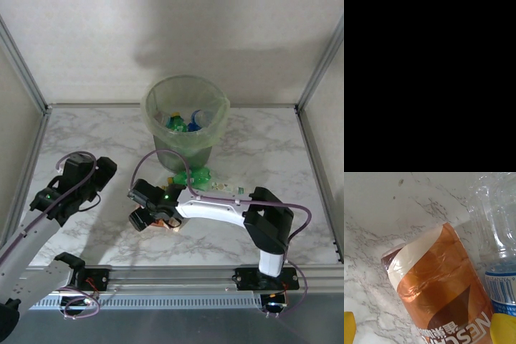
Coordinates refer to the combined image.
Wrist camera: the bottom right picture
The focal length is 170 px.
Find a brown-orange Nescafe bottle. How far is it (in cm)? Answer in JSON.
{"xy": [441, 300], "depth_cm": 9.9}
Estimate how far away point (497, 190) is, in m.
0.154
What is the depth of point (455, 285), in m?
0.101
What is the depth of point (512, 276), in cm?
10.2
